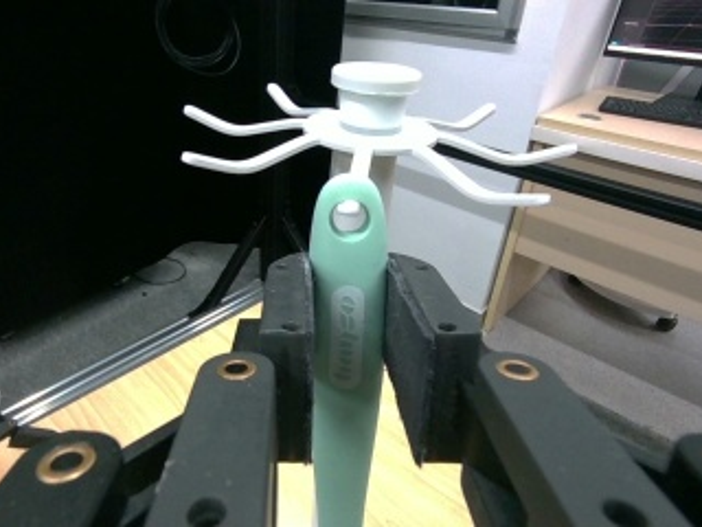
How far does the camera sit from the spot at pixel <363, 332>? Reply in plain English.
Its depth is about 11.0 centimeters.
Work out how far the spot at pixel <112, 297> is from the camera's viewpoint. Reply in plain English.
Around 173.3 centimeters.
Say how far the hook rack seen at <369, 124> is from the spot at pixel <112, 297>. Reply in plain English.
I'd say 184.7 centimeters.
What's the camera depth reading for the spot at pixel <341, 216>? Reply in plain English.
The spot at pixel <341, 216> sits about 10.0 centimeters away.
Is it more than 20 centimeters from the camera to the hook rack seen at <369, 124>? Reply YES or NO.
NO
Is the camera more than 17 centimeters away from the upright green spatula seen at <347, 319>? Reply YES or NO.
NO
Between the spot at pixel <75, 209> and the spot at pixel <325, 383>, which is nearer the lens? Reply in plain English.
The closer one is the spot at pixel <325, 383>.
